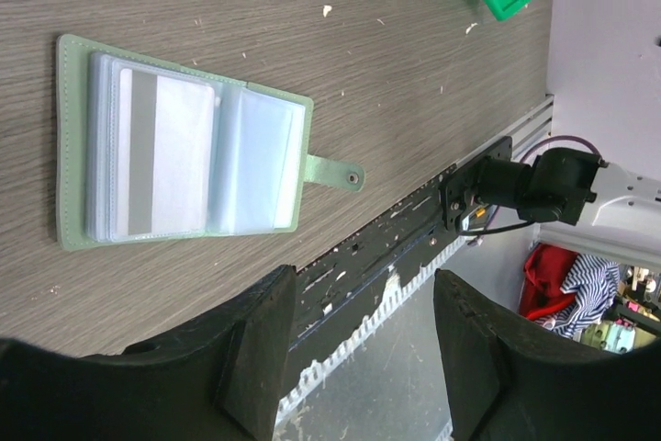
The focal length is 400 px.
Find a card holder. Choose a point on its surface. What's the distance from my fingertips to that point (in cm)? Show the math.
Where the fingertips would meet: at (363, 271), depth ≈ 14.9 cm
Card holder: at (187, 164), depth ≈ 22.9 cm
Forward = object depth - fingertip depth = 22.9 - 14.9 = 8.0 cm
Right of the fingertips ≈ -10.3 cm
Down from the fingertips ≈ -5.2 cm
Straight-line distance = √(forward² + right² + down²) = √(8.0² + (-10.3)² + (-5.2)²) = 14.0 cm
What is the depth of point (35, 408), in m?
0.04
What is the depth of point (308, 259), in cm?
34.4
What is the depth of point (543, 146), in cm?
75.7
